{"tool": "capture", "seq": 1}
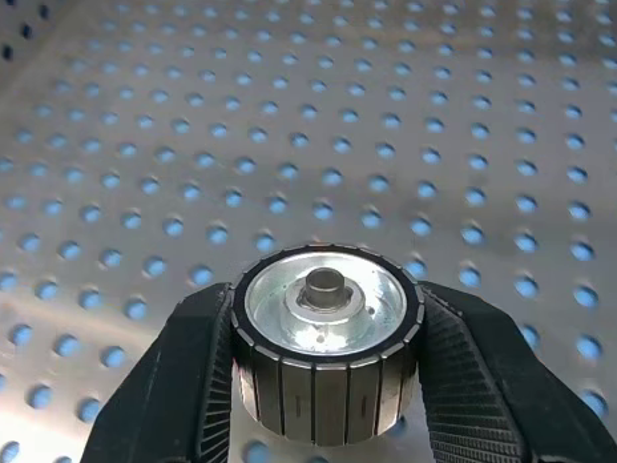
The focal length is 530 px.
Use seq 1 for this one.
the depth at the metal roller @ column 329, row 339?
About 8.9 cm.
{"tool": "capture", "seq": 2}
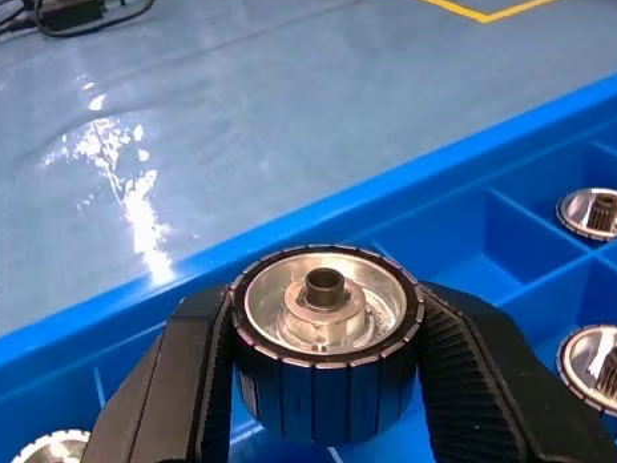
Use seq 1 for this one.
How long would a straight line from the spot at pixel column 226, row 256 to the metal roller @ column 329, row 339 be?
Roughly 9.3 cm in a straight line.
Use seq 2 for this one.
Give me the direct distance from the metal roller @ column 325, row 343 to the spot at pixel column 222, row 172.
About 27.7 cm, straight-line.
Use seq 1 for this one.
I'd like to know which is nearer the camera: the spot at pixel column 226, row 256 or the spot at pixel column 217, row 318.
It looks like the spot at pixel column 217, row 318 is nearer.
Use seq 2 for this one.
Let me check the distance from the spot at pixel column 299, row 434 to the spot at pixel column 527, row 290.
Best guess: 11.0 cm.
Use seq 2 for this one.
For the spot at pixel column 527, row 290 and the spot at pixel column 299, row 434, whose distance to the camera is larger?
Looks like the spot at pixel column 527, row 290.
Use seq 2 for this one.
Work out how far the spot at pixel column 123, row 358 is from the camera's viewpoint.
Around 16.2 cm.
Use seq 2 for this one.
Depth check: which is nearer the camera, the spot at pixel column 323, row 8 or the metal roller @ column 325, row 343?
The metal roller @ column 325, row 343 is nearer the lens.
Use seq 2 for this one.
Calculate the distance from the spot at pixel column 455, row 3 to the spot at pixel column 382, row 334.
It comes to 49.4 cm.
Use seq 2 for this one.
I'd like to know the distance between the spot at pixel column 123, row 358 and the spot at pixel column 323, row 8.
Roughly 48.3 cm.
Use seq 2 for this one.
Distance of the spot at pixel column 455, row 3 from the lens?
Approximately 50.8 cm.
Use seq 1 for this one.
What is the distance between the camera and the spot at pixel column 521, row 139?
Roughly 21.2 cm from the viewpoint.
